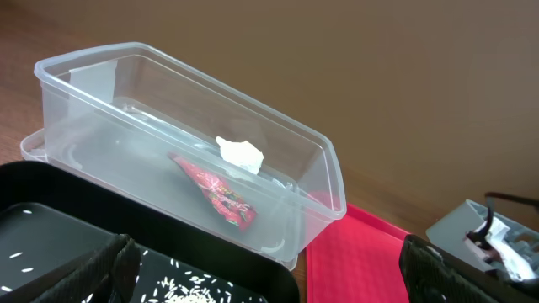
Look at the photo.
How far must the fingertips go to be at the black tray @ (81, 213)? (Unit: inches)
Around 9.0 in.
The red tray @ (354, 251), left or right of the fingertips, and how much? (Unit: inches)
Right: 4.8 in.
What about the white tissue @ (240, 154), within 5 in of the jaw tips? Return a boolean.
False
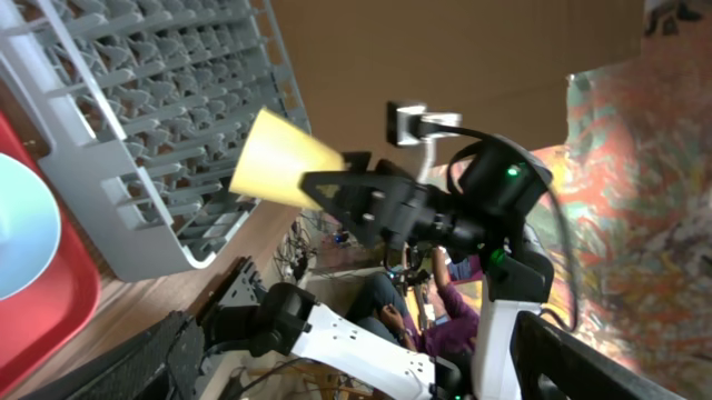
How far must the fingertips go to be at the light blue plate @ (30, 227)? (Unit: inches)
Around 13.7 in.
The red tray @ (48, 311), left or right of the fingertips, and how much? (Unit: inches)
Left: 11.4 in.
